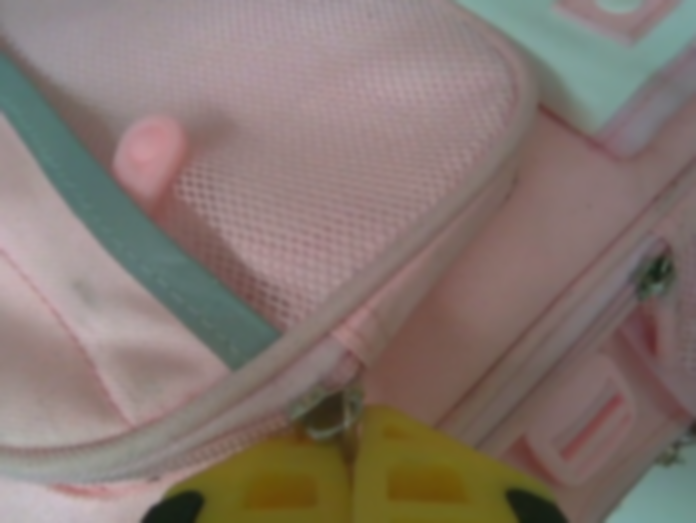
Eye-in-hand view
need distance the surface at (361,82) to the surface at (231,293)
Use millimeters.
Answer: 56
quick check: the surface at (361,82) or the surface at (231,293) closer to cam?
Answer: surface at (231,293)
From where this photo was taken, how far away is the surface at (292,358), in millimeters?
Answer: 79
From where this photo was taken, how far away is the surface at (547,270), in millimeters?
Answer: 97
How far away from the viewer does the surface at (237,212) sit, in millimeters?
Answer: 91
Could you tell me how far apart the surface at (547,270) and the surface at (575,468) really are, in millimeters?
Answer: 49
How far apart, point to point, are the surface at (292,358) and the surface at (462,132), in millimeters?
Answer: 56
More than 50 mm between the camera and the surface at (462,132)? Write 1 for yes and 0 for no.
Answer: 1
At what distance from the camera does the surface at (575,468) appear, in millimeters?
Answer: 110
